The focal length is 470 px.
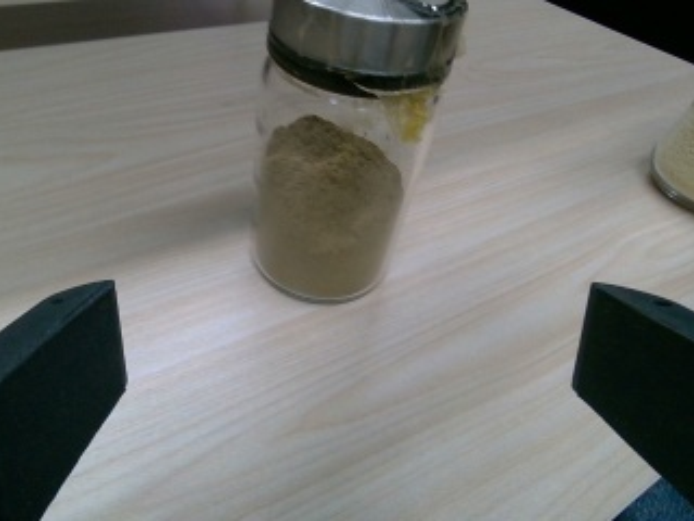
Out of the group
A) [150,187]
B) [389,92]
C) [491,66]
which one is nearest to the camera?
[389,92]

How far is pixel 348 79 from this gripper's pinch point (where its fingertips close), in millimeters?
106

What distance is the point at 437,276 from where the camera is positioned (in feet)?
0.927

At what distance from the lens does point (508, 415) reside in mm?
228

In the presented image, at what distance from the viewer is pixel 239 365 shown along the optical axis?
0.222m

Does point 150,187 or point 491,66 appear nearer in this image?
point 150,187

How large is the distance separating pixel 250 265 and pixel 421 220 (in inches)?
4.67

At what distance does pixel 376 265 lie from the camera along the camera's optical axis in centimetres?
25.2

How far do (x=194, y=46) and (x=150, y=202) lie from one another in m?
0.236

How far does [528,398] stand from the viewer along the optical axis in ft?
0.777

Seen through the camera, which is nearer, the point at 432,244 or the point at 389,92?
the point at 389,92

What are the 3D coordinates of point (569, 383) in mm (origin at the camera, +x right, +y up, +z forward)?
(110, -61, 246)

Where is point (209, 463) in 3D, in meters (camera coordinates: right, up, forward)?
(-0.057, -0.083, 0.189)

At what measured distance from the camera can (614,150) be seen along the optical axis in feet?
1.365

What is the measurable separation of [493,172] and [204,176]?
0.696ft

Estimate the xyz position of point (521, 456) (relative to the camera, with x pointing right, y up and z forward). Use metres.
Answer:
(0.077, -0.087, 0.215)

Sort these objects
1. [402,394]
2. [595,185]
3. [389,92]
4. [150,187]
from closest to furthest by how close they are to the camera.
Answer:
[389,92], [402,394], [150,187], [595,185]

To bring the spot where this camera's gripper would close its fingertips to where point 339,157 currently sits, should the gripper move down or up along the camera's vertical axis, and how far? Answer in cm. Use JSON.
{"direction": "up", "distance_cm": 5.2}

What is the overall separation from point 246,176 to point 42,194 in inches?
4.97

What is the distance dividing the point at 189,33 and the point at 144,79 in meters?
0.109

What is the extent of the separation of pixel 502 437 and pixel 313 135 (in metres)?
0.159

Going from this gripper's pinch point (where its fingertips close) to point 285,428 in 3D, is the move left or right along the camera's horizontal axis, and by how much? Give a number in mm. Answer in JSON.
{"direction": "left", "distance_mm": 26}

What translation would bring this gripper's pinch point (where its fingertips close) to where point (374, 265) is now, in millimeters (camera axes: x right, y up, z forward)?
(15, 5, 136)

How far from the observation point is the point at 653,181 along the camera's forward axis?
391 mm

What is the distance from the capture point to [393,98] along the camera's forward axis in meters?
0.193

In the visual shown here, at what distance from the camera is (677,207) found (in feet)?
1.213

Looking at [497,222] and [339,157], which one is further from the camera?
[497,222]
